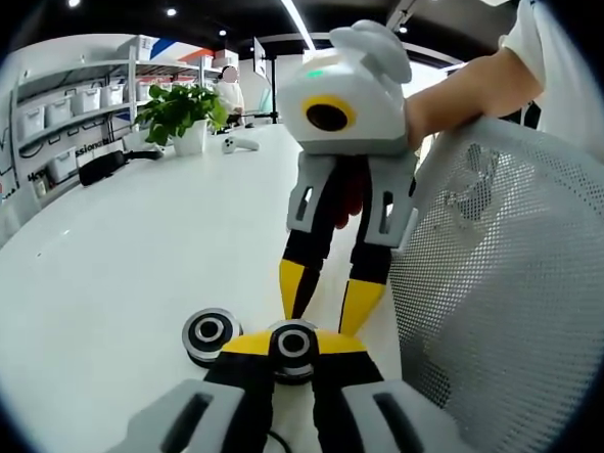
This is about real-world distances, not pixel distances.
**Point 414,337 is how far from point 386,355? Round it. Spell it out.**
Two inches.

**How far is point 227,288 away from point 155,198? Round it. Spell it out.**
Twelve inches.

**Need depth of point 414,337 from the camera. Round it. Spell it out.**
Six inches.

